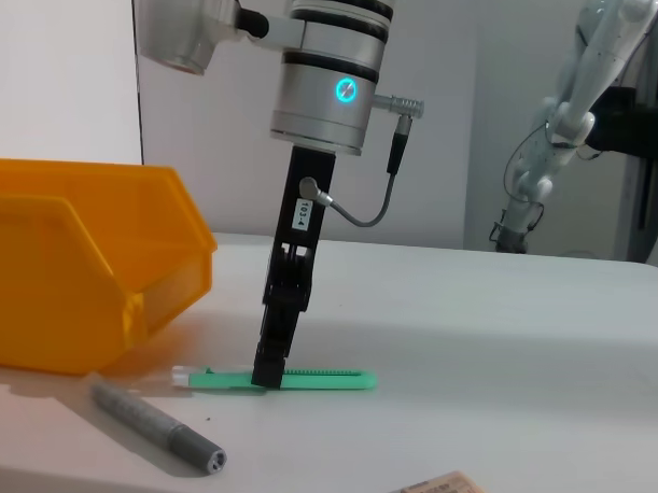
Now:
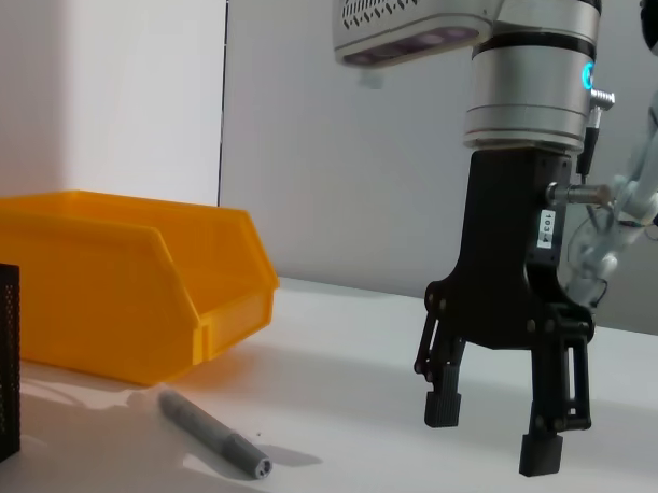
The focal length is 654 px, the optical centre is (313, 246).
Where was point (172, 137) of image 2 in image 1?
[81, 88]
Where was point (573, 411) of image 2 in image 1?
moved
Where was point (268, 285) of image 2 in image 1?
[205, 248]
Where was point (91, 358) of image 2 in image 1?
[8, 351]
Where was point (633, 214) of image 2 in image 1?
[566, 136]
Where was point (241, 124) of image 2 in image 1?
[159, 68]
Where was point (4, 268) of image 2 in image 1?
out of view
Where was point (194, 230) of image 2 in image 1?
[114, 194]
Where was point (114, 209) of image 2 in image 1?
[19, 176]
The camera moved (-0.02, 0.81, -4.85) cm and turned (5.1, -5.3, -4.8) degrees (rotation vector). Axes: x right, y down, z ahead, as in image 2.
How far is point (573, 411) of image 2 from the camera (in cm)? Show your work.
Same point in image 1: it moved, so can't triangulate
Depth by eye ≈ 30.0 cm
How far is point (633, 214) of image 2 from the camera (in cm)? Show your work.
Same point in image 1: (566, 136)
Lens distortion: small
Without the rotation = (566, 136) rotated by (-5.1, 5.3, 4.8) degrees = (642, 216)
Shift in x = 642 - 633 = 9 px, too small to triangulate
Depth by eye ≈ 174.6 cm
